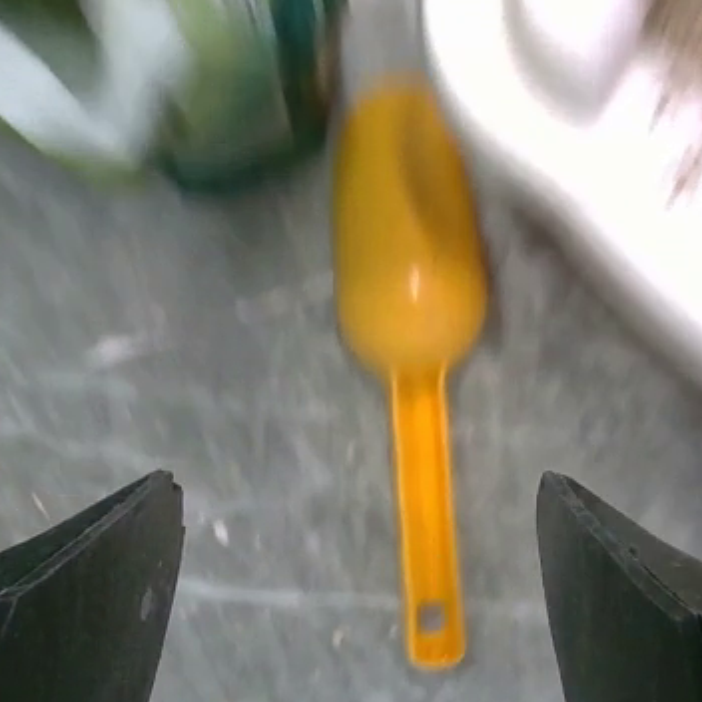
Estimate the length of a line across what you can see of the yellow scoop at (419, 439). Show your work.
Physical size ≈ 22.7 cm
Edges: (400, 82), (432, 666)
Size in pixels = √((432 - 400)² + (666 - 82)²) = 585 px
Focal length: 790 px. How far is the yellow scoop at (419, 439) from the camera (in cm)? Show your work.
Distance = focal length × physical size / size in pixels = 790 × 22.7 / 585 = 30.7 cm
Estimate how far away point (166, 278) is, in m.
0.322
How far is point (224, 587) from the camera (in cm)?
32.8
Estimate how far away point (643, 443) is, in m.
0.327
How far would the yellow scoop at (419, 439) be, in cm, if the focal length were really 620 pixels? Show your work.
Distance = focal length × physical size / size in pixels = 620 × 22.7 / 585 = 24.1 cm
